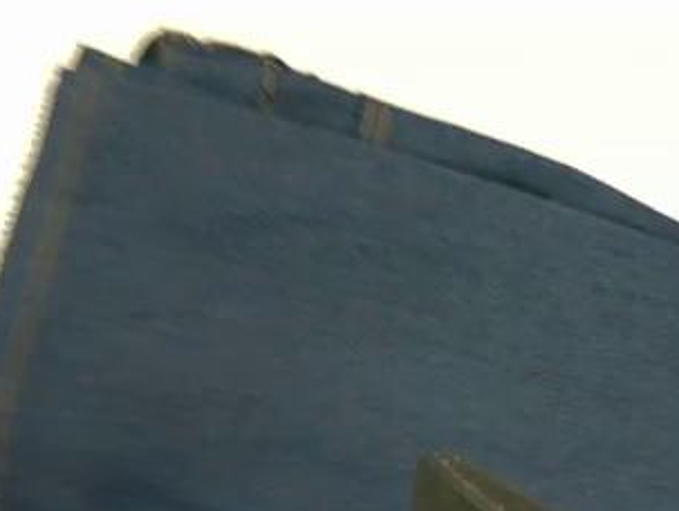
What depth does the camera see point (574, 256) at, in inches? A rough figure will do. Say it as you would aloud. fourteen inches
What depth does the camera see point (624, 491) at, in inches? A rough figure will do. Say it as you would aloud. fourteen inches
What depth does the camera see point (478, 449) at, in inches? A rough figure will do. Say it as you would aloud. thirteen inches
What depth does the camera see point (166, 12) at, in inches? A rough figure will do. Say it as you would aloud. twelve inches
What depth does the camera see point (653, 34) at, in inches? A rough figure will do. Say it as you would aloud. fifteen inches
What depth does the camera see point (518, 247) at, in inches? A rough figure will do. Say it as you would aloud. thirteen inches
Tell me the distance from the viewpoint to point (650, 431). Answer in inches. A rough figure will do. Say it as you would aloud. fifteen inches
